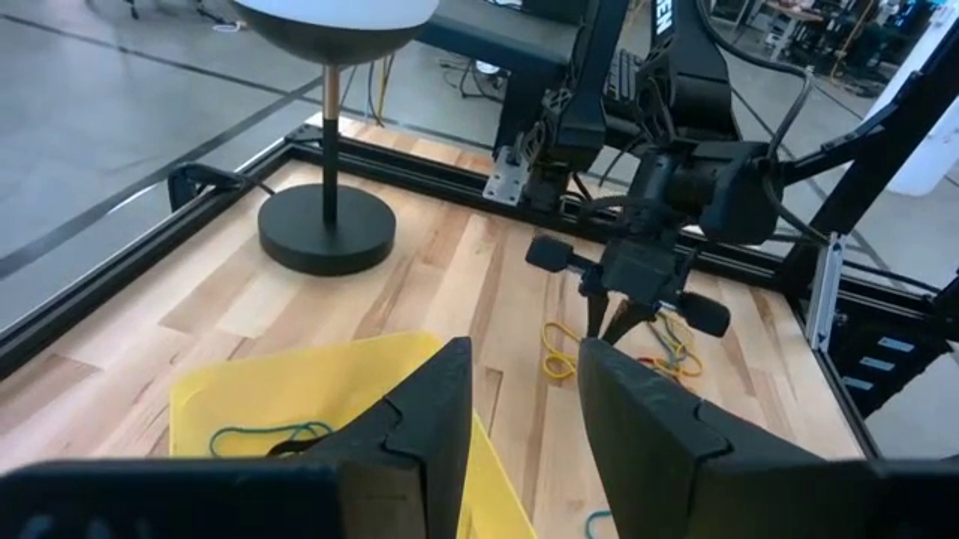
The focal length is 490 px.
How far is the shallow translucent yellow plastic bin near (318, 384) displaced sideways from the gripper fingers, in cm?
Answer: Something like 14.0 cm left.
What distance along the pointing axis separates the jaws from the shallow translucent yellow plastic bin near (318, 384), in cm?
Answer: The shallow translucent yellow plastic bin near (318, 384): 22.9 cm.
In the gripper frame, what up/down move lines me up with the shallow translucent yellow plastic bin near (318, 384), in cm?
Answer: In the gripper's frame, the vertical correction needed to align with the shallow translucent yellow plastic bin near (318, 384) is 15.4 cm down.
